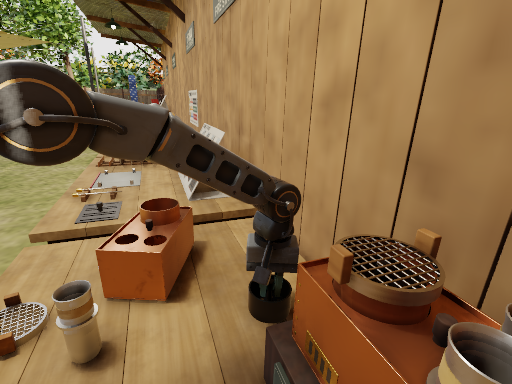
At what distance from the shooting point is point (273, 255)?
0.488 meters

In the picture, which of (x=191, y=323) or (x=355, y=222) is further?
(x=355, y=222)

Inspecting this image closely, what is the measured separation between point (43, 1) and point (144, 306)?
726.74 inches

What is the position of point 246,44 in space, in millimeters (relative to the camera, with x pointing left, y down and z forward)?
(37, -579, 1057)

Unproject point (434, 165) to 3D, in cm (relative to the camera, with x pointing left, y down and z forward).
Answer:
(-25.8, -3.8, 38.9)

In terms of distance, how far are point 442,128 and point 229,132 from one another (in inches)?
44.39

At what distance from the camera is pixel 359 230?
548mm

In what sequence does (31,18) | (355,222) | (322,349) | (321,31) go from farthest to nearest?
(31,18) → (321,31) → (355,222) → (322,349)

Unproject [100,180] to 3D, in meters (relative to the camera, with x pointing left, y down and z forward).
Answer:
(0.737, -0.054, 1.277)

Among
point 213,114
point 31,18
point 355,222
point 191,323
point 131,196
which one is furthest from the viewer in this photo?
point 31,18

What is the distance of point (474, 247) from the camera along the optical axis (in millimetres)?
349

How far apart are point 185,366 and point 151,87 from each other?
35.461 meters

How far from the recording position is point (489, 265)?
1.097ft

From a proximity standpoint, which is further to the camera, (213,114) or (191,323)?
(213,114)

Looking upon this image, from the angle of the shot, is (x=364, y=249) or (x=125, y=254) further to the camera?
(x=125, y=254)

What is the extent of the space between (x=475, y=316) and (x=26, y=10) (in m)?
18.828

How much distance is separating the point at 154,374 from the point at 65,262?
1.439 ft

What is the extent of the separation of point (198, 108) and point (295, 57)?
165.7cm

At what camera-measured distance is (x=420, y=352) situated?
222mm

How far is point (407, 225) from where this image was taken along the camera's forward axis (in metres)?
0.440

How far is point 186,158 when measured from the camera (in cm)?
35.6

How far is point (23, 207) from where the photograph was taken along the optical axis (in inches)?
118.08

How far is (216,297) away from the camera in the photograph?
1.910 ft
